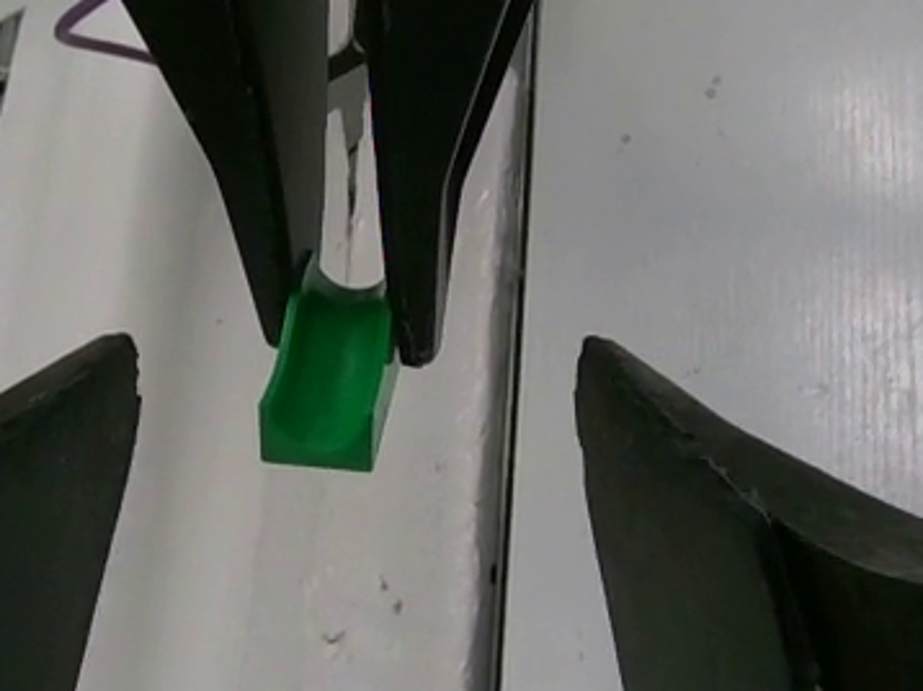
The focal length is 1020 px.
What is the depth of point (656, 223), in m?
0.40
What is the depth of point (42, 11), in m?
0.84
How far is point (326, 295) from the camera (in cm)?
15.1
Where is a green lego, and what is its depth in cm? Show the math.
Position in the image: (323, 375)
Endpoints: (277, 357), (393, 384)
Span in the image = sqrt((393 - 277)**2 + (384 - 357)**2) = 119 px
Real span ~ 1.7 cm
Depth = focal length * real span / span in the image = 1020 * 1.7 / 119 = 14.6 cm
